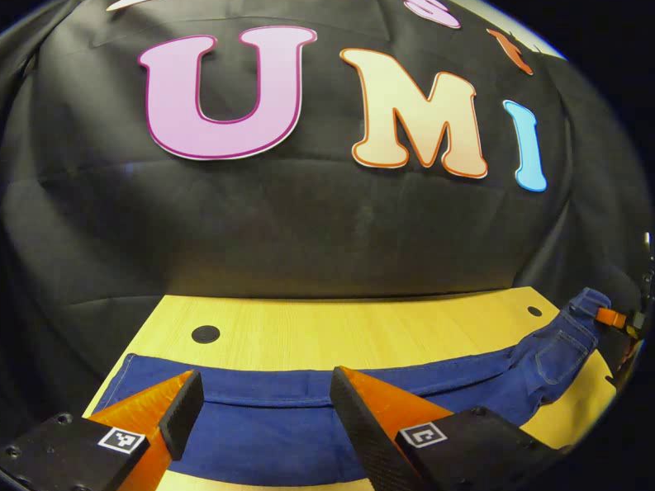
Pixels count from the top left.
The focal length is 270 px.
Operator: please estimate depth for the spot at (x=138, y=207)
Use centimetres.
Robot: 37.9 centimetres.
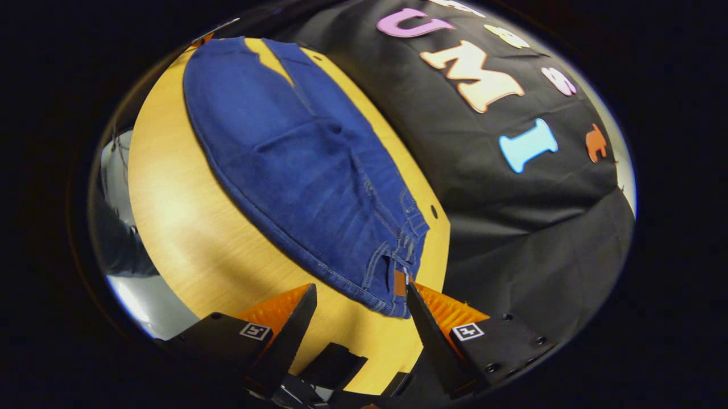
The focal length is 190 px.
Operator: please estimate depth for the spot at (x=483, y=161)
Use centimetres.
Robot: 57.6 centimetres.
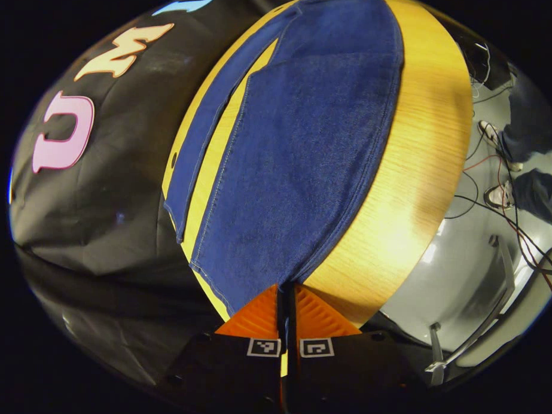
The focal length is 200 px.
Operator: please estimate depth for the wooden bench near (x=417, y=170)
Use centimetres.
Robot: 8.0 centimetres.
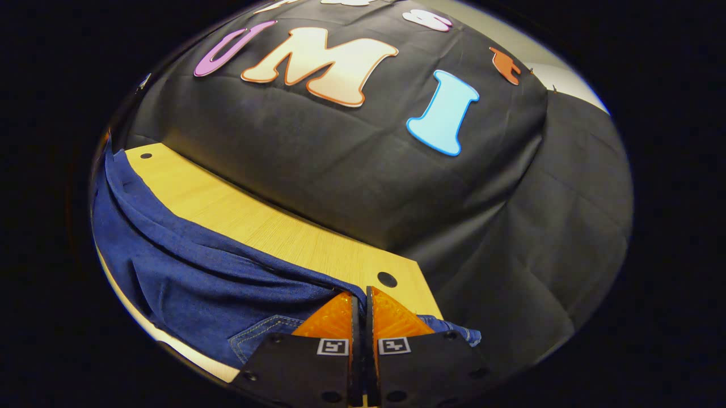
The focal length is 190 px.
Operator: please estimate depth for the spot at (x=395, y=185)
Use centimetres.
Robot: 46.7 centimetres.
